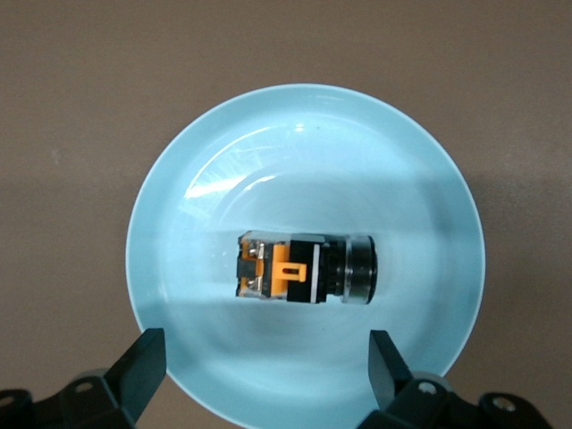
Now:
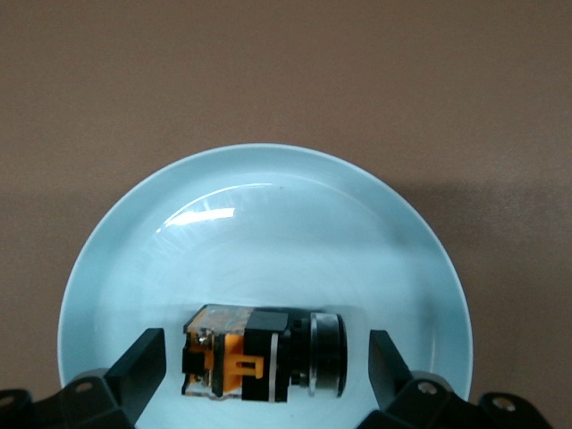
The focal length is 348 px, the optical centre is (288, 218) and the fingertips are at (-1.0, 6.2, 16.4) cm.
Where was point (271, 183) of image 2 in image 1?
[309, 123]
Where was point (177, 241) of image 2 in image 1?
[225, 175]
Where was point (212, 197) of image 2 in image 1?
[255, 136]
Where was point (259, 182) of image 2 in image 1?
[299, 122]
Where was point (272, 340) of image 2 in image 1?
[314, 249]
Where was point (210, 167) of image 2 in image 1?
[255, 107]
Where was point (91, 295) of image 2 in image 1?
[151, 222]
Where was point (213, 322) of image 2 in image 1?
[261, 237]
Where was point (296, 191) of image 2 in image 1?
[331, 130]
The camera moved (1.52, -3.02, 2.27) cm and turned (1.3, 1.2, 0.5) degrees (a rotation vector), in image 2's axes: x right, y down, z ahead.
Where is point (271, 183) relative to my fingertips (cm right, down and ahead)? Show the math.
Match in image 1: (309, 123)
Lens distortion: small
Corrected for the turn = (309, 123) rotated by (-1.3, -1.2, -0.5) degrees = (301, 131)
Shift in y = 131 − 183 = -52 px
Pixels from centre = 131 − 218 = -87 px
Depth = (focal length × move down − pixels from centre × move ahead) ÷ shift = (348 × (-3.02) − (-87) × 2.27) ÷ (-52) = (-1050.96 − (-197.49)) ÷ (-52) = -853.47 ÷ (-52) = 16.4 cm
Right of the camera = (x − centre x) × depth ÷ focal length = (271 − 288) × 16.4 ÷ 348 = -0.8 cm
Down from the camera = (y − centre y) × depth ÷ focal length = (183 − 218) × 16.4 ÷ 348 = -1.6 cm
Offset = (right, down, depth) − fingertips = (-0.8, -1.6, 16.4) − (-1.0, 6.2, 16.4) = (0.2, -7.8, 0.0) cm
If I closed now, would that point be between the fingertips? no
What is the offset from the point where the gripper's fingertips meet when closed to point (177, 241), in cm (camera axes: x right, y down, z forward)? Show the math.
Match in image 1: (225, 175)
Lens distortion: small
Corrected for the turn = (225, 175) rotated by (-1.3, -1.2, -0.5) degrees = (217, 183)
Shift in y = 183 − 241 = -58 px
Pixels from centre = 183 − 218 = -35 px
Depth = (focal length × move down − pixels from centre × move ahead) ÷ shift = (348 × (-3.02) − (-35) × 2.27) ÷ (-58) = (-1050.96 − (-79.45)) ÷ (-58) = -971.51 ÷ (-58) = 16.8 cm
Right of the camera = (x − centre x) × depth ÷ focal length = (177 − 288) × 16.8 ÷ 348 = -5.4 cm
Down from the camera = (y − centre y) × depth ÷ focal length = (241 − 218) × 16.8 ÷ 348 = 1.1 cm
Offset = (right, down, depth) − fingertips = (-5.4, 1.1, 16.8) − (-1.0, 6.2, 16.4) = (-4.4, -5.1, 0.4) cm
If I closed now, would that point be between the fingertips? no
